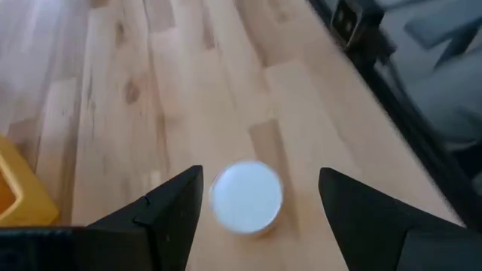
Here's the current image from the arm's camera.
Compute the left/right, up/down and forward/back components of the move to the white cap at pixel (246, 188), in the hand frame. To bring the fingertips to the white cap at pixel (246, 188), the gripper must move 0.3 inches to the left, 1.0 inches down and 1.3 inches forward.
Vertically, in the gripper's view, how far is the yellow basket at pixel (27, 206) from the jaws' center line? According to the wrist camera, the yellow basket at pixel (27, 206) sits relative to the claw's center line at 2.2 inches down.
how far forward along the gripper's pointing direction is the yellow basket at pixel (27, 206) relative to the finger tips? Along the tool axis, the yellow basket at pixel (27, 206) sits beyond the tool tip by 2.3 inches.
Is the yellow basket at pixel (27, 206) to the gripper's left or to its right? Aligning the TCP with the yellow basket at pixel (27, 206) requires a shift to the left.
